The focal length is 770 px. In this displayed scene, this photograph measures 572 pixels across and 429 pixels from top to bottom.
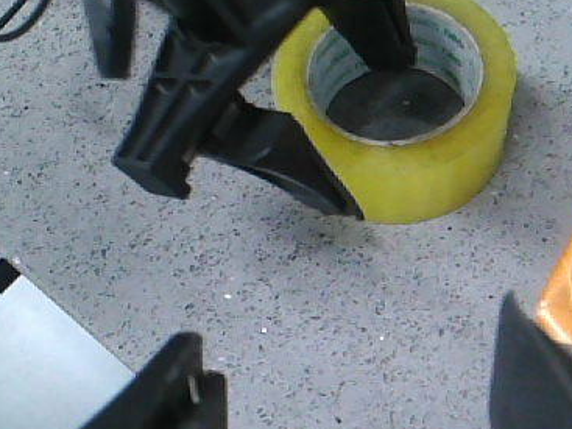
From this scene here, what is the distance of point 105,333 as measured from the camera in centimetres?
35.9

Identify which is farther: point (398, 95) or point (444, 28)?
point (398, 95)

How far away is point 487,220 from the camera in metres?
0.355

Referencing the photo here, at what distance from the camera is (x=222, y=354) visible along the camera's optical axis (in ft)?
1.132

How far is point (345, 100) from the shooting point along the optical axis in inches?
15.72

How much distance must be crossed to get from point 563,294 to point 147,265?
194 millimetres

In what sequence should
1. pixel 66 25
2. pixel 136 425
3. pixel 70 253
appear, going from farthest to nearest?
pixel 66 25 > pixel 70 253 > pixel 136 425

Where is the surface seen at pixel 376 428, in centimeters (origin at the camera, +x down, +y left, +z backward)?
(8.8, -3.7, -32.0)

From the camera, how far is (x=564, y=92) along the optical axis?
380mm

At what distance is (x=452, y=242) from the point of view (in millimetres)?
353

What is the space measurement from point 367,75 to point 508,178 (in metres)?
0.095

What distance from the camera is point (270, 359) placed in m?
0.341

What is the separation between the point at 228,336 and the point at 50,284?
0.091m

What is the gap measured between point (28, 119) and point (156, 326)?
0.476ft

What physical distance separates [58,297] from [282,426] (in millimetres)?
124

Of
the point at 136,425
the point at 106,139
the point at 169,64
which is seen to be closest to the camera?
the point at 136,425

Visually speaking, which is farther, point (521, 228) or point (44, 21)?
point (44, 21)

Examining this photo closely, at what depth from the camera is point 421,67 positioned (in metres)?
0.398

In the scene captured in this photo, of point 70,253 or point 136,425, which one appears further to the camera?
point 70,253

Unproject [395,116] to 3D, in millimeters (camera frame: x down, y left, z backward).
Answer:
(-51, -56, -390)

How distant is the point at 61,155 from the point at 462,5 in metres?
0.217

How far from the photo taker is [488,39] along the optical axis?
34.3cm

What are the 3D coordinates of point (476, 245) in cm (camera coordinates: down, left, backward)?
(1.4, -8.8, -35.0)
